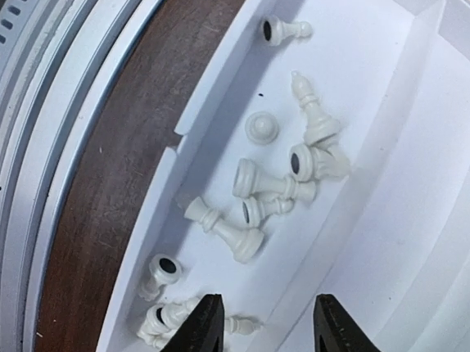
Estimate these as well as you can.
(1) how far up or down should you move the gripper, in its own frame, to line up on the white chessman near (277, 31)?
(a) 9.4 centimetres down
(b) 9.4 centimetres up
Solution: (b) 9.4 centimetres up
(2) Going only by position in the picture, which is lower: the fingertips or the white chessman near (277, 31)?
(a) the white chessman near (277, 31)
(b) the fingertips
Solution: (b) the fingertips
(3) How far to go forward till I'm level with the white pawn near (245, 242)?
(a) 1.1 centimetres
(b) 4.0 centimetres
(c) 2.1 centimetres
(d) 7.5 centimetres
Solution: (b) 4.0 centimetres
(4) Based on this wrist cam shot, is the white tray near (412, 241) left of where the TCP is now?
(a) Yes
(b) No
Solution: (b) No
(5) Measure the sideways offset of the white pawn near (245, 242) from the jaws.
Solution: 1.1 centimetres left
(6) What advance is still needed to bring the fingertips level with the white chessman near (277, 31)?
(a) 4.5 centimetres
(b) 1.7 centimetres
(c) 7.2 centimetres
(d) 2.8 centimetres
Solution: (c) 7.2 centimetres
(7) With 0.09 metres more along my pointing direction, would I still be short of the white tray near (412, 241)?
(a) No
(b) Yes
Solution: (a) No
